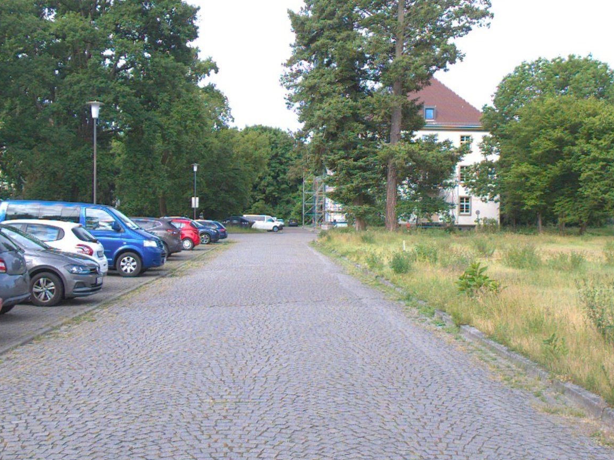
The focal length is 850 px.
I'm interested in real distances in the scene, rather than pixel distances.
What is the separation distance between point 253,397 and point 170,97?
7308 cm

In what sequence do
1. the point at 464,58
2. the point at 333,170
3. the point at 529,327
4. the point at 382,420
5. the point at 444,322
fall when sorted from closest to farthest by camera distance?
the point at 382,420
the point at 529,327
the point at 444,322
the point at 464,58
the point at 333,170

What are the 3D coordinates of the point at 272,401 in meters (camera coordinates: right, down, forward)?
(-0.29, 1.38, 7.23)

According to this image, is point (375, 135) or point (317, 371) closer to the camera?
point (317, 371)

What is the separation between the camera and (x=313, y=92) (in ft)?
211

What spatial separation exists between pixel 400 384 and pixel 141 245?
16.6m

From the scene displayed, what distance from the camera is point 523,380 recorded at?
867cm

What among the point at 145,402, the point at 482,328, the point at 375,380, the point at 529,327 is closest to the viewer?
the point at 145,402

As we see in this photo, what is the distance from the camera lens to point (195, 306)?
50.1 feet

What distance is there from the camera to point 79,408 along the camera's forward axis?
6943mm

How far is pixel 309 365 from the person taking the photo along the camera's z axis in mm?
8945

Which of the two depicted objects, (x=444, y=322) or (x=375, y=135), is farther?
(x=375, y=135)

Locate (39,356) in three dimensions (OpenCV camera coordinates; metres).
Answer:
(-3.13, 1.41, 10.04)

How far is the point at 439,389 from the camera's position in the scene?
7987 millimetres

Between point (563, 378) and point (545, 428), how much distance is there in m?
1.89

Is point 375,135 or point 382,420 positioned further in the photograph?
point 375,135

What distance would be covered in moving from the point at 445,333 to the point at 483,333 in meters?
0.72

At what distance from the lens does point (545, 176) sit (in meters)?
71.8

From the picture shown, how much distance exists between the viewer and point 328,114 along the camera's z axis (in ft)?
205

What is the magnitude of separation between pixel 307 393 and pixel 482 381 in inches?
76.3

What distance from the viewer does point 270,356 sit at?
9548 millimetres

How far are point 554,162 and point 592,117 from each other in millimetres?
4527

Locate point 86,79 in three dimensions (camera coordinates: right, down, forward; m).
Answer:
(-17.98, -11.66, 69.31)
